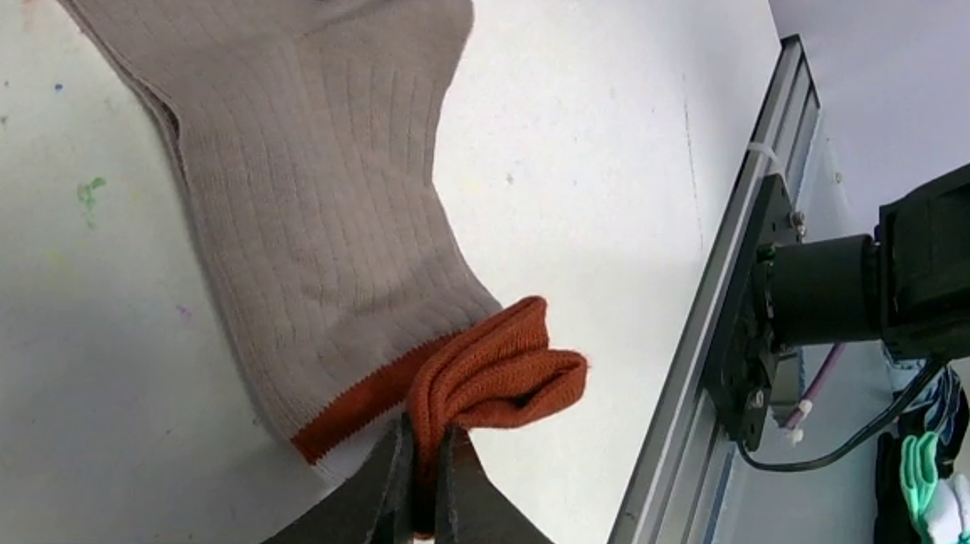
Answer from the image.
end effector to the grey-brown ribbed fabric sock axial: 73 mm
L/R of the grey-brown ribbed fabric sock w.r.t. gripper: left
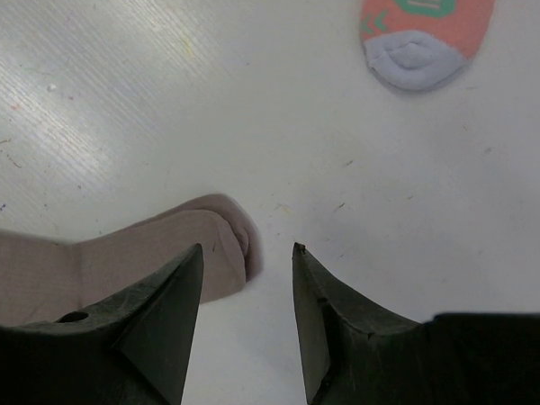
end effector to the grey-brown ribbed fabric sock axial: 55 mm
L/R of the grey-brown ribbed fabric sock w.r.t. gripper: left
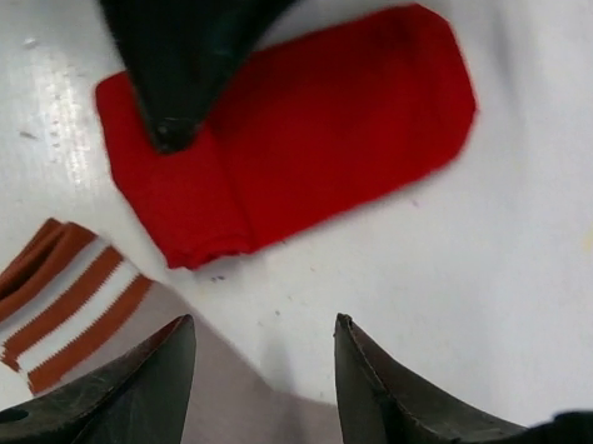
end effector to the striped cuff axial: 53 mm
L/R of the red sock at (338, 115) w.r.t. gripper: right
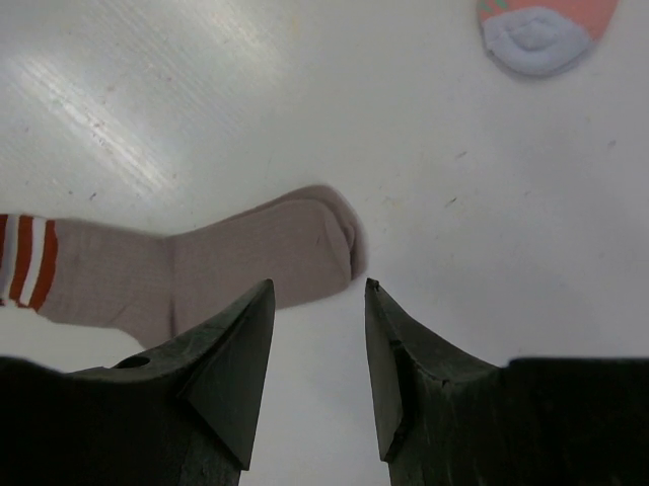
end effector to the grey-brown ribbed fabric sock axial: 89 mm
L/R of the striped cuff w.r.t. gripper: left
